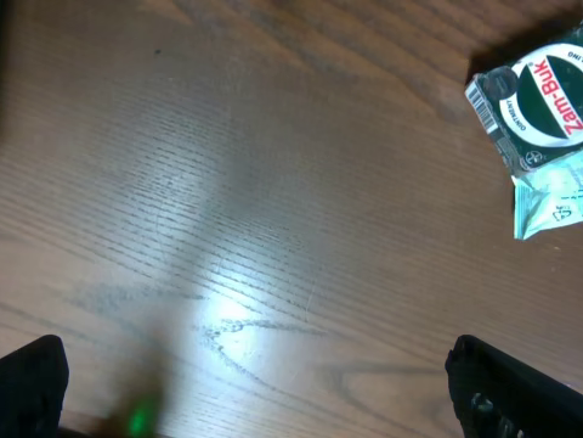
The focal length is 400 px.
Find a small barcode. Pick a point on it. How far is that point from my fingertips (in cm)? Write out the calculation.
Where the fingertips would meet: pixel (249, 360), depth: about 9.5 cm
Small barcode: pixel (475, 96), depth: about 23.0 cm
Ahead = object depth - fingertip depth = 23.0 - 9.5 = 13.5 cm
Right of the fingertips: about 13.2 cm
Down from the fingertips: about -10.6 cm
Distance = sqrt(ahead^2 + right^2 + down^2) = sqrt(13.5^2 + 13.2^2 + (-10.6)^2) = 21.7 cm
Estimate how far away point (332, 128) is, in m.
0.26
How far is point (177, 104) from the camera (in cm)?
25.3
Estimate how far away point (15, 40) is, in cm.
24.2
